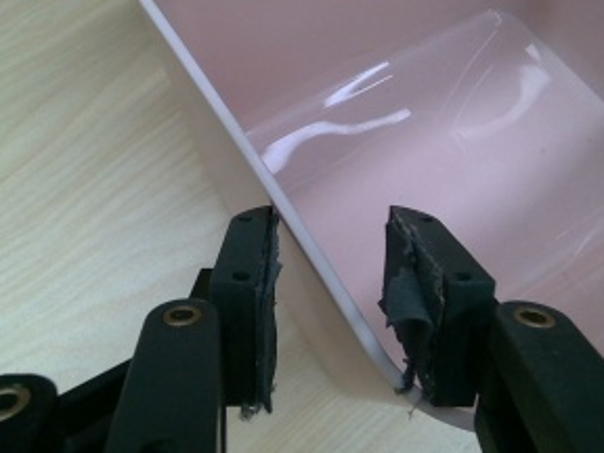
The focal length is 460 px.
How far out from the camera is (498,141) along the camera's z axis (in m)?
0.244

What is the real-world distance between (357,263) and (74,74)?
0.189 meters

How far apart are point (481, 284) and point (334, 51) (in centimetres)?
19.0

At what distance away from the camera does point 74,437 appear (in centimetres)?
6.2

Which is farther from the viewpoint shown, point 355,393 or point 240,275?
point 355,393

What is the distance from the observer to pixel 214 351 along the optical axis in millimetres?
63

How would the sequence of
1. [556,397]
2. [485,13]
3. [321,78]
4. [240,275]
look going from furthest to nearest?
[485,13] > [321,78] > [240,275] > [556,397]

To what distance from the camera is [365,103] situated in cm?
24.8

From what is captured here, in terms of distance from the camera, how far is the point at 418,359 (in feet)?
0.270

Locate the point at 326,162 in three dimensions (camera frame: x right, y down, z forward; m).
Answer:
(0.012, -0.033, 0.236)

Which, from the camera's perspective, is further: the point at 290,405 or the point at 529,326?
the point at 290,405

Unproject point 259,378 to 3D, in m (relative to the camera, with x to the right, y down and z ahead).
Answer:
(-0.007, 0.026, 0.077)

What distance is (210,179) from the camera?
0.226m

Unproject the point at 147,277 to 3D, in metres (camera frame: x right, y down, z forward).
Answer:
(-0.073, 0.024, 0.214)

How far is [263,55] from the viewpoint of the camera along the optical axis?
0.210 metres

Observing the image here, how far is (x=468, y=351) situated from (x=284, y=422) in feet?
0.450

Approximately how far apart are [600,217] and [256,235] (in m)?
0.214

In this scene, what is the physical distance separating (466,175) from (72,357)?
209mm

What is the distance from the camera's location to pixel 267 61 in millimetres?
214

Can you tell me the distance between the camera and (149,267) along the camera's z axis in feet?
0.706

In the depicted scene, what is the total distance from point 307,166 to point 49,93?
0.149 m

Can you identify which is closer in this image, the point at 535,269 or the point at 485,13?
the point at 535,269

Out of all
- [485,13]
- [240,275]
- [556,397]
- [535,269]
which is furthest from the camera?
[485,13]
